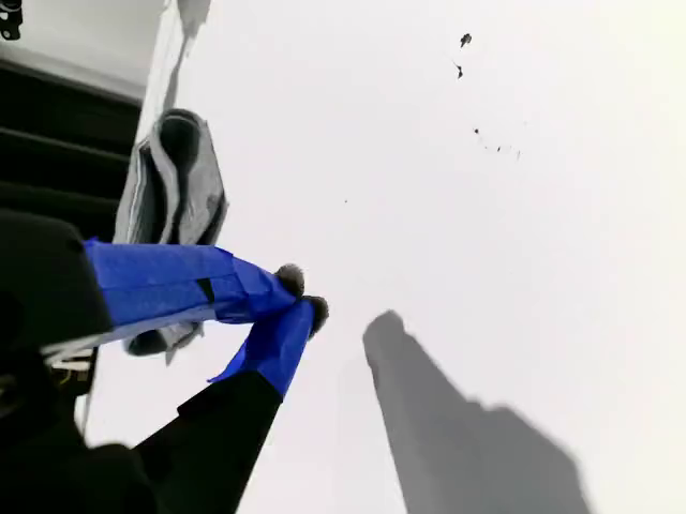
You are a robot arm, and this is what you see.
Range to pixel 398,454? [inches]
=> 5.3
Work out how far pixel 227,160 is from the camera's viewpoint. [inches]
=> 11.7
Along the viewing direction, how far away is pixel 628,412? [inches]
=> 3.4
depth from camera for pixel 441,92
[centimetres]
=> 13.7
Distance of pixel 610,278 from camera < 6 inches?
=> Yep.
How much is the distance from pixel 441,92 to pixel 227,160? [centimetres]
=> 19.0
